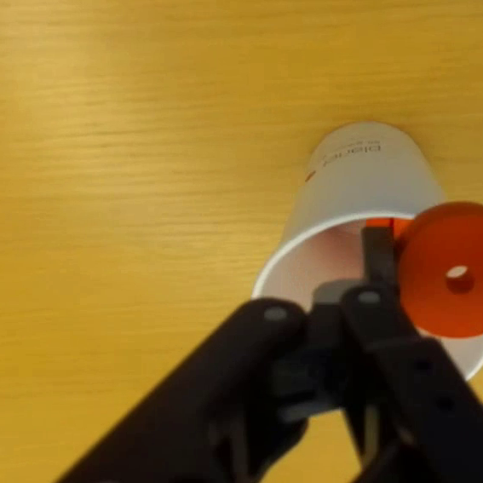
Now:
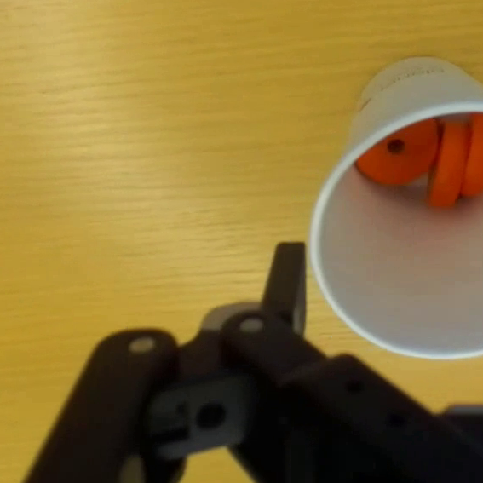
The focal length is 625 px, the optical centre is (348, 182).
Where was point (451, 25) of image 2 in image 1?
[394, 91]
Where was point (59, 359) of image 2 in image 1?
[34, 375]
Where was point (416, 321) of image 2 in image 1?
hidden
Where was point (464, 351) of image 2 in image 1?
hidden
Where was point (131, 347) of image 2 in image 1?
on the gripper
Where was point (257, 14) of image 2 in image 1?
[216, 78]
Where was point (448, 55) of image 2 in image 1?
[391, 118]
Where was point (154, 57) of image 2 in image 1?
[121, 113]
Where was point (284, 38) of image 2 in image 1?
[241, 99]
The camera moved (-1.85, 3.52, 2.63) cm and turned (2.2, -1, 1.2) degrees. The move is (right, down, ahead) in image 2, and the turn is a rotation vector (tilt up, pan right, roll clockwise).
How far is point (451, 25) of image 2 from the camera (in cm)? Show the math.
Same point in image 1: (394, 91)
Lens distortion: small
With the camera's turn undone = (394, 91) rotated by (-2.2, 1, -1.2) degrees = (403, 114)
Disparity in y = 114 - 25 = 89 px
Pixels from centre = 114 - 182 = -68 px
Depth = (focal length × move down - pixels from centre × move ahead) / disparity = (625 × 3.52 - (-68) × 2.63) / 89 = (2200 - (-178.84)) / 89 = 2378.84 / 89 = 26.7 cm
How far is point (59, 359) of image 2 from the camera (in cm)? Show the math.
Same point in image 1: (34, 375)
Lens distortion: small
With the camera's turn undone = (34, 375) rotated by (-2.2, 1, -1.2) degrees = (48, 406)
Disparity in y = 406 - 359 = 47 px
Pixels from centre = 406 - 182 = 224 px
Depth = (focal length × move down - pixels from centre × move ahead) / disparity = (625 × 3.52 - 224 × 2.63) / 47 = (2200 - 589.12) / 47 = 1610.88 / 47 = 34.3 cm
